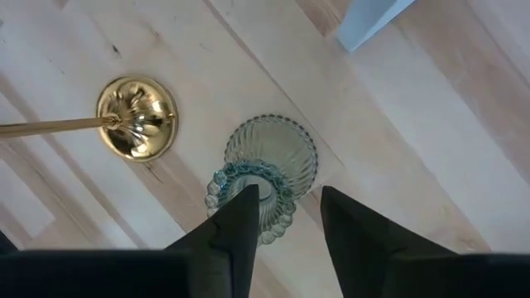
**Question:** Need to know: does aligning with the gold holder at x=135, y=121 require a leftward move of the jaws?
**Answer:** yes

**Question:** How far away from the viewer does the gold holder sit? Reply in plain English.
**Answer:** The estimated depth of the gold holder from the camera is 7.8 in.

